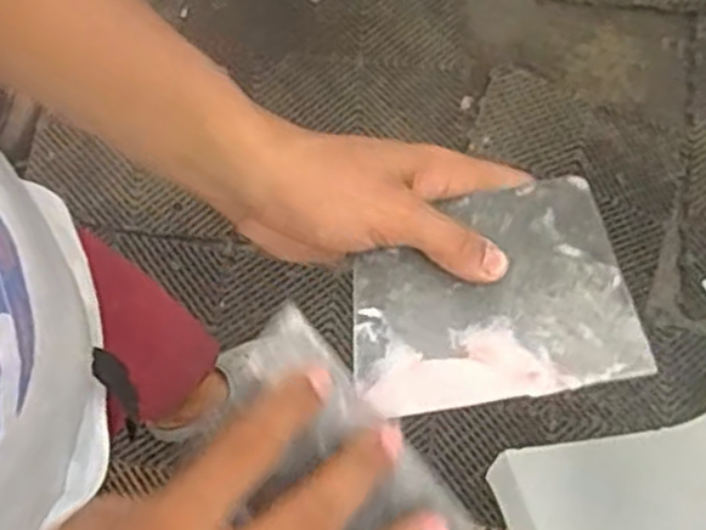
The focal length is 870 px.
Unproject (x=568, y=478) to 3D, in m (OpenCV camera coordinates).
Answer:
(0.232, 0.232, 0.963)

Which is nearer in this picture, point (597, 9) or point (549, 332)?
point (549, 332)

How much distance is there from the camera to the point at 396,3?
173.5 cm

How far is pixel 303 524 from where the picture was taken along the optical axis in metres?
0.297

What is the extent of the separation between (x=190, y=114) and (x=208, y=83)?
0.016 meters

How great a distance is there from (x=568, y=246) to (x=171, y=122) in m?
0.198

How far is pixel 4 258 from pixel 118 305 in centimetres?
34.6

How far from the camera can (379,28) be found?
1.741 m

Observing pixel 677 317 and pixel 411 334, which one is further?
pixel 677 317

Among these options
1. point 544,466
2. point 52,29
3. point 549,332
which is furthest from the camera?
point 544,466

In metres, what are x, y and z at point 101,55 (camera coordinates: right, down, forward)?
(-0.113, -0.094, 0.385)

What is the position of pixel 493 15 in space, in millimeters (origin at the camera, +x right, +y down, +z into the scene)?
(287, -512, 1828)

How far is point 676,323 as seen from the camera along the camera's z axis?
162.0 centimetres

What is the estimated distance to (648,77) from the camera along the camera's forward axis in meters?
1.767

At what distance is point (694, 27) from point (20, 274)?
1742mm

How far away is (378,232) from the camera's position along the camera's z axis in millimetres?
389

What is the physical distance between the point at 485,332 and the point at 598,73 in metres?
1.468

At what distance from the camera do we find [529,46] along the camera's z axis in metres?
1.805

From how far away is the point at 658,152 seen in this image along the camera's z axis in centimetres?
170.9

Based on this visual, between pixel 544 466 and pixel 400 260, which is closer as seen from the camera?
pixel 400 260

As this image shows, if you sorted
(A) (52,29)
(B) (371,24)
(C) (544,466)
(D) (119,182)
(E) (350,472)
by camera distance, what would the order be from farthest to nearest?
(B) (371,24) > (D) (119,182) > (C) (544,466) > (A) (52,29) > (E) (350,472)

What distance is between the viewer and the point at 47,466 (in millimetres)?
464

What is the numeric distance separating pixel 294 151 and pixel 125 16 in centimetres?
9.6
